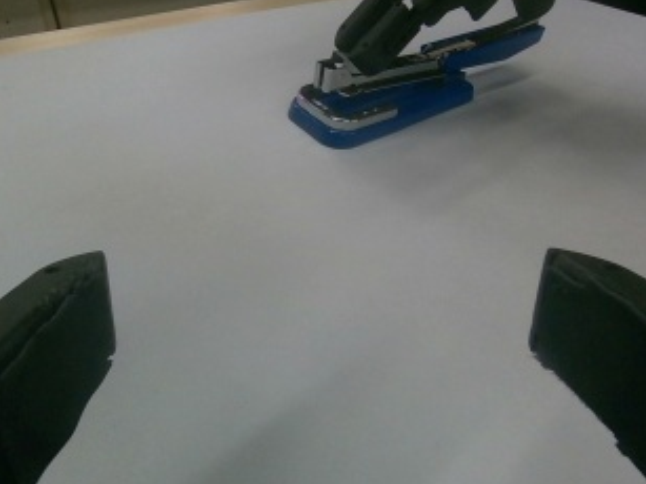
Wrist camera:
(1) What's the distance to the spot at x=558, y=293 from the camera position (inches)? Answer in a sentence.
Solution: Its depth is about 3 in.
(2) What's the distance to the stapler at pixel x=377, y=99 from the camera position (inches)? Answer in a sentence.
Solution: Its depth is about 11 in.
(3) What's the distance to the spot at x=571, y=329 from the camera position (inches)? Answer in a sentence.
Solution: Its depth is about 3 in.
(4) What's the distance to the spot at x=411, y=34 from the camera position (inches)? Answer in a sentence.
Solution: Its depth is about 10 in.
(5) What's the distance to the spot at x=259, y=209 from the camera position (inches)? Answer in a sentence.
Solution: Its depth is about 9 in.
